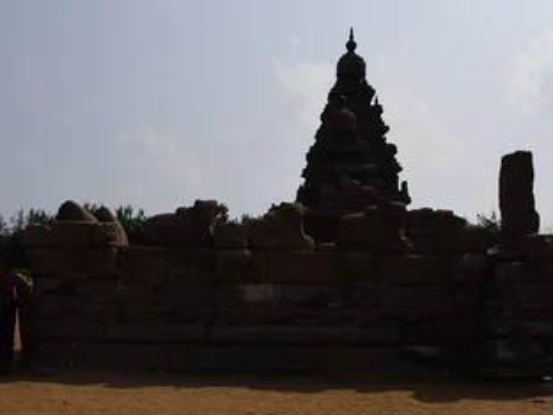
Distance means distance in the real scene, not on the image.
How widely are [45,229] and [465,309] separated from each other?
5.66m

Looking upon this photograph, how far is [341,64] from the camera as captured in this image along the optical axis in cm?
3640

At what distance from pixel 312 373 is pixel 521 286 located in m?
2.97

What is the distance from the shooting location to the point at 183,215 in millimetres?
12329

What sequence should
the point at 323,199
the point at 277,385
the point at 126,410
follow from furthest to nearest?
the point at 323,199 → the point at 277,385 → the point at 126,410

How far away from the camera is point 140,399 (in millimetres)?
9886

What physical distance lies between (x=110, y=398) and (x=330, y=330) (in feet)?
10.6

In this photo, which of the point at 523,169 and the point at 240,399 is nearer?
the point at 240,399

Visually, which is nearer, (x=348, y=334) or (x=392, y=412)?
(x=392, y=412)

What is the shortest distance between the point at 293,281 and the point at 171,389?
7.82 ft

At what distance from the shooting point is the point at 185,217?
12.3m

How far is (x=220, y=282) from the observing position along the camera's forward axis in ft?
40.0

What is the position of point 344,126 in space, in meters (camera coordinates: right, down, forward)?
(2.42, -2.85, 32.60)

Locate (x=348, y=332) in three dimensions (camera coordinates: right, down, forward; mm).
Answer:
(937, 1627, 12050)

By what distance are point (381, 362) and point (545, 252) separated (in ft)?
8.53

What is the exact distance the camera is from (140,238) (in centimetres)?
1317

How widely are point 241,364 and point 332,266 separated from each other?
1721 millimetres

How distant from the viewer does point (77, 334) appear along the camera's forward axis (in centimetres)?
1224

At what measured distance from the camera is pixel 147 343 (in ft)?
39.8

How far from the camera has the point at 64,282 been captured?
486 inches

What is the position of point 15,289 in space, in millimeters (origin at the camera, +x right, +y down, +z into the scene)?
(-3307, 1044, 12080)

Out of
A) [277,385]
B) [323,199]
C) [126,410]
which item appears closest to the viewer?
[126,410]
